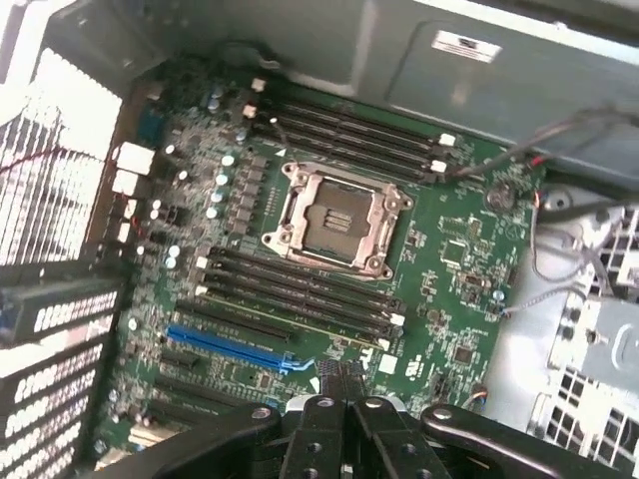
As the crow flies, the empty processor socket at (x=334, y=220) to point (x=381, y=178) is 48 millimeters.
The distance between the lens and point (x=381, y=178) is 301 millimeters.
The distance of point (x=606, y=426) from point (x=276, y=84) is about 335 millimeters.
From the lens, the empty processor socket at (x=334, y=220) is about 299 millimeters away.
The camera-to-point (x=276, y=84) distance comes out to 299 millimeters.
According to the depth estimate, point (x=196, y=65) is 301 millimeters from the camera.
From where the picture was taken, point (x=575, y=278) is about 312 millimeters away.
